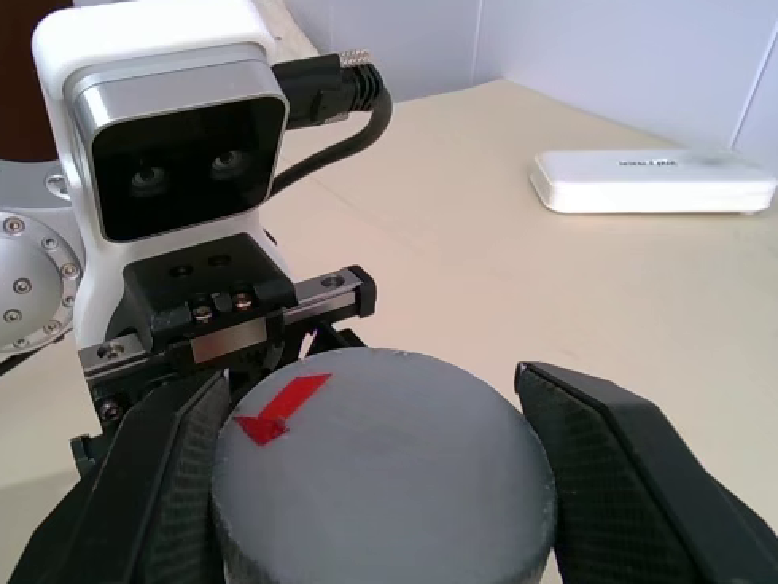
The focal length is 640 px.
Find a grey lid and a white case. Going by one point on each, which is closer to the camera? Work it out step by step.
Grey lid: at (387, 529), depth ≈ 7.9 cm
White case: at (560, 177), depth ≈ 60.7 cm
Depths: 7.9 < 60.7
Closer: grey lid
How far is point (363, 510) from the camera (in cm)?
8.1
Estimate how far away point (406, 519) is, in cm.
8.0
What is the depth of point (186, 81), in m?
0.118
